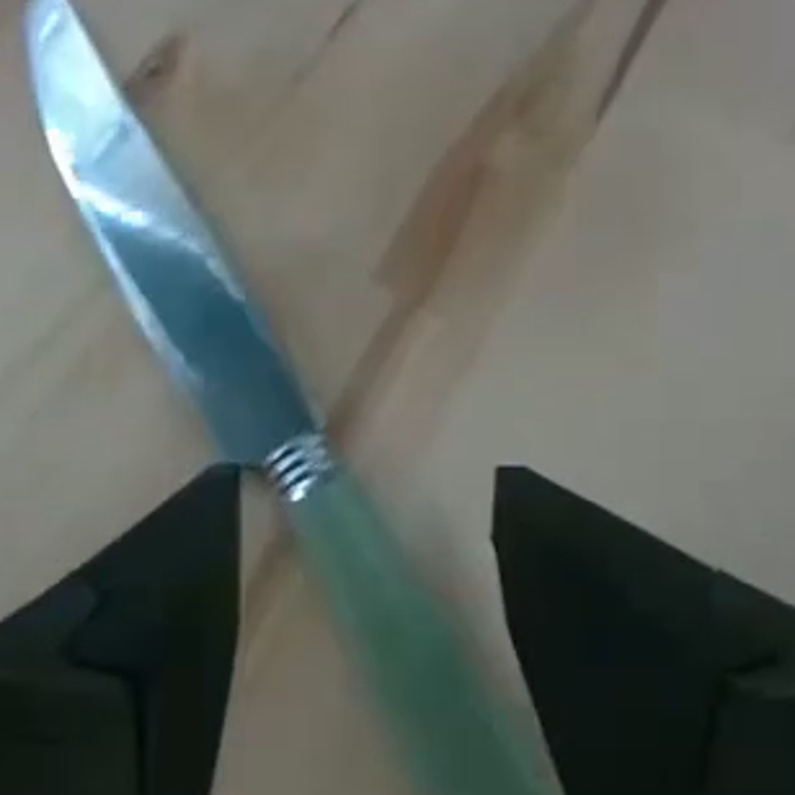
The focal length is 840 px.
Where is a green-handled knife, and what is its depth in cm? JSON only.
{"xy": [197, 323], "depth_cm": 14.9}
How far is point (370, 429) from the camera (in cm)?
14.1
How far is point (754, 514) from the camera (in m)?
0.13
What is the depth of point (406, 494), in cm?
13.7
